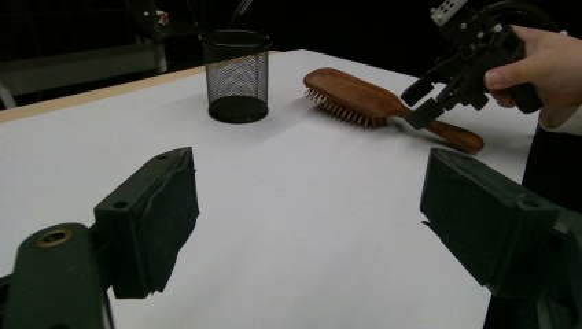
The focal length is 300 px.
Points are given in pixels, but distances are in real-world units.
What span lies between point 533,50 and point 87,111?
20.82 inches

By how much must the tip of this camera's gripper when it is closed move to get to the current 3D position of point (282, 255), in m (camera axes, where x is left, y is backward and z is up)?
(0.016, -0.107, -0.065)

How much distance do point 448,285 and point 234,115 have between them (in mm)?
292

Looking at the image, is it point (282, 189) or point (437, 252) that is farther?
point (282, 189)

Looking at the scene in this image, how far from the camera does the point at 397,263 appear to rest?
0.219 metres

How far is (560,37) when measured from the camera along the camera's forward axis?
0.303 meters

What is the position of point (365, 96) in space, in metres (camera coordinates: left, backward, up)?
(-0.096, -0.383, 0.088)

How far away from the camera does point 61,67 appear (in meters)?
1.455

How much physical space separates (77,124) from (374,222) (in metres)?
0.364

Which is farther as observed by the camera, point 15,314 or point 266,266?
point 266,266

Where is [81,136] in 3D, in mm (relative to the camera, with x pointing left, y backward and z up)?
(240, -339, 32)

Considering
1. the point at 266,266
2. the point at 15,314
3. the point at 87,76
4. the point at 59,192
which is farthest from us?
the point at 87,76

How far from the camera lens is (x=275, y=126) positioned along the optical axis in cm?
38.8

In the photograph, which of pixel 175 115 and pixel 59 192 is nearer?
pixel 59 192

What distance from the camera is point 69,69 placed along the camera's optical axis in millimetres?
1484

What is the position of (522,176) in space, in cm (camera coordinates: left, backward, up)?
(-25.8, -32.9, -1.3)

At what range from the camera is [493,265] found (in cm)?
7.5

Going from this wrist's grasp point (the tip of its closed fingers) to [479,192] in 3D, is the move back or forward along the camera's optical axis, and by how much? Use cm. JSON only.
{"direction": "back", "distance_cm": 3.3}

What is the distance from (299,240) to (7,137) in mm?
344

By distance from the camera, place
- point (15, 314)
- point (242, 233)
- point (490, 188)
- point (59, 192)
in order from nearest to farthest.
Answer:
point (15, 314), point (490, 188), point (242, 233), point (59, 192)

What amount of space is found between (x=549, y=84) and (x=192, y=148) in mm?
381

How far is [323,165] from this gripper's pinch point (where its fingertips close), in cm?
21.1

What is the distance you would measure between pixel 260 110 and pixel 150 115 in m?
0.145

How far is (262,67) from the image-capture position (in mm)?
367

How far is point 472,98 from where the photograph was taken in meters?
0.327

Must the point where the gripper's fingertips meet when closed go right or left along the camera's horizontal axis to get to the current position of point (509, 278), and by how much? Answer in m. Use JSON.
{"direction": "right", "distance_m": 0.045}

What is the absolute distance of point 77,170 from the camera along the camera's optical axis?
0.286 metres
